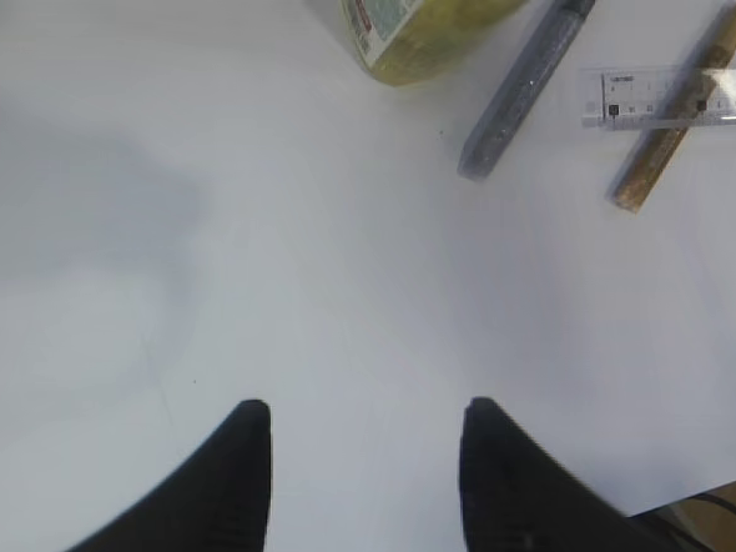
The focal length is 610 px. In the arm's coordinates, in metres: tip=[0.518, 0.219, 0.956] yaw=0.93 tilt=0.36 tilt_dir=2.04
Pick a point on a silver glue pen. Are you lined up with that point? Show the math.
Silver glue pen: at (503, 118)
Spot straight below the gripper: (301, 325)
Gap right in the picture ≈ 0.102 m
Gap up in the picture ≈ 0.105 m
Picture right, in the arm's axes = (cos(yaw), sin(yaw)) = (cos(0.93), sin(0.93)) = (0.598, 0.802)
Picture up, in the arm's axes = (-sin(yaw), cos(yaw)) = (-0.802, 0.598)
Move = gap right · picture right + gap up · picture up = 0.102 · (0.598, 0.802) + 0.105 · (-0.802, 0.598) = (-0.023, 0.145) m
New position = tip + move = (0.518, 0.219) + (-0.023, 0.145) = (0.495, 0.364) m
Distance to move = √((-0.023)² + 0.145²) = 0.147 m
Lined up (within 0.02 m)? 0.147 ≥ 0.02, so no
